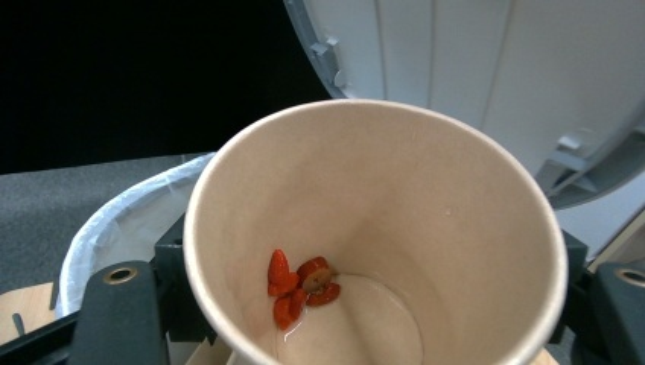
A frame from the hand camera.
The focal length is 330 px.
Between the surface at (618, 253) and the surface at (589, 88), the one lying at greater depth is the surface at (618, 253).
From where the picture was taken, the surface at (117, 75) is about 70.1 cm away.
Going straight from the surface at (618, 253) to the surface at (117, 75) covers 172.1 cm.
Between the surface at (139, 58) and the surface at (622, 126), the distance is 80.0 cm.
Comparing the surface at (90, 26) and the surface at (622, 126), the more distant object is the surface at (90, 26).
The estimated distance from the surface at (589, 88) to the surface at (90, 26) is 79.4 cm.
